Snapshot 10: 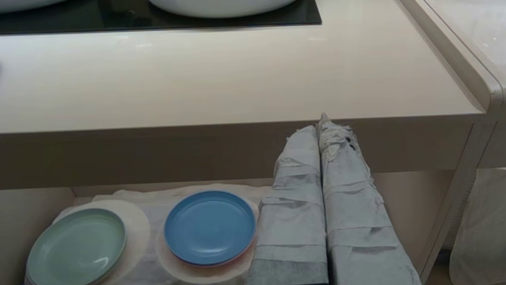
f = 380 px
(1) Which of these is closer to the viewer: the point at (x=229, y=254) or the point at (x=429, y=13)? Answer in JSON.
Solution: {"estimate": "point at (x=429, y=13)"}
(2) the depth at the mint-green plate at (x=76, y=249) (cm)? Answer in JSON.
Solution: {"estimate_cm": 80.6}
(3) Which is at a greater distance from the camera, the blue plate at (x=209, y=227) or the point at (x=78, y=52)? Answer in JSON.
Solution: {"estimate": "blue plate at (x=209, y=227)"}
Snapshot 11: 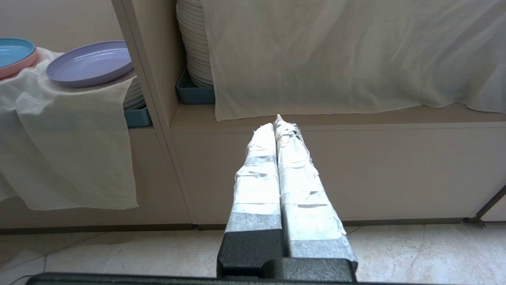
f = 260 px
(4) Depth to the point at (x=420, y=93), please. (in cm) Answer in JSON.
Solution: {"estimate_cm": 52.9}
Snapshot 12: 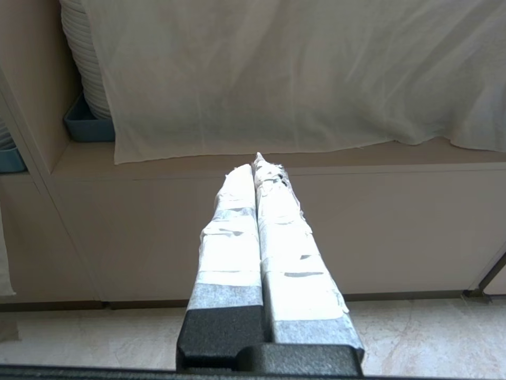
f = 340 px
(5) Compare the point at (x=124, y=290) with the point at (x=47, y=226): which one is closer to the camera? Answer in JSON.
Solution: {"estimate": "point at (x=47, y=226)"}
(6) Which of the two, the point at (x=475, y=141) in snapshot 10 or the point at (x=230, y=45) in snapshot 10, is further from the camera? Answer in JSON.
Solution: {"estimate": "point at (x=230, y=45) in snapshot 10"}
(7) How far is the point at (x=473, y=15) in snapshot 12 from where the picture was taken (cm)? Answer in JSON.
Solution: {"estimate_cm": 48.5}
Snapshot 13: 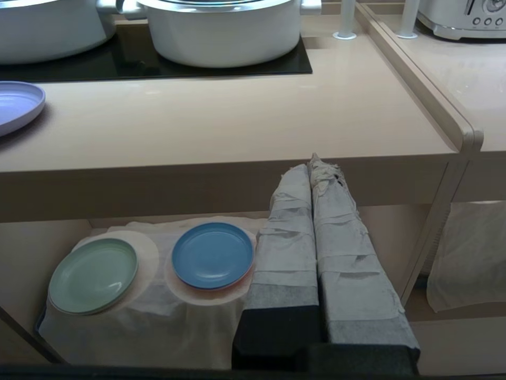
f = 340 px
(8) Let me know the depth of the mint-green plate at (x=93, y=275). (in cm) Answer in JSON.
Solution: {"estimate_cm": 81.1}
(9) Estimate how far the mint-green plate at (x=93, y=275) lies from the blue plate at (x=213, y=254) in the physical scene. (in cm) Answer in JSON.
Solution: {"estimate_cm": 27.4}
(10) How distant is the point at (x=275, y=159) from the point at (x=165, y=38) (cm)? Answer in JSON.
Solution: {"estimate_cm": 37.4}
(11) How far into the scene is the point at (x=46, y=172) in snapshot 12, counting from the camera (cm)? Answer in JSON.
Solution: {"estimate_cm": 48.0}
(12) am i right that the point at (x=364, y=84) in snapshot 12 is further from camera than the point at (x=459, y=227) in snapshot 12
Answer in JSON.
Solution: {"estimate": false}
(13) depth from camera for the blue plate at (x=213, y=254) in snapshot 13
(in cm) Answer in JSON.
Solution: {"estimate_cm": 82.4}
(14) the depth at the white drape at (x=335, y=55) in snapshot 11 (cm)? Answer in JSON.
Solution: {"estimate_cm": 49.7}
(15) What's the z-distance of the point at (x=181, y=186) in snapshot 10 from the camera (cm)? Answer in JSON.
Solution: {"estimate_cm": 97.2}
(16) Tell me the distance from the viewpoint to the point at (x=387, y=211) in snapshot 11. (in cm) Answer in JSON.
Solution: {"estimate_cm": 69.6}
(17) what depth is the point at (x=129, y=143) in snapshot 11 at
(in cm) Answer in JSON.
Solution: {"estimate_cm": 52.3}
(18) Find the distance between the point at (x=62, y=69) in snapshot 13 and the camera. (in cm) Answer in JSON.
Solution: {"estimate_cm": 69.6}
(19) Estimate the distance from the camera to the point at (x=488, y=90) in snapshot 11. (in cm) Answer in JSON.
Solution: {"estimate_cm": 51.3}
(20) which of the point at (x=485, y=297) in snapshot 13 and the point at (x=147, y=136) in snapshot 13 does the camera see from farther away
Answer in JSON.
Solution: {"estimate": "point at (x=485, y=297) in snapshot 13"}
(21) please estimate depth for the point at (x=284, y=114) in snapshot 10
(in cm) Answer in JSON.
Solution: {"estimate_cm": 44.1}
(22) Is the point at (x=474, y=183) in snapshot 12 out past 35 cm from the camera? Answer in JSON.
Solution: {"estimate": true}
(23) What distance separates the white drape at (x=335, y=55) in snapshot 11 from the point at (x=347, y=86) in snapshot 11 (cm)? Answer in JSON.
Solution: {"estimate_cm": 6.8}
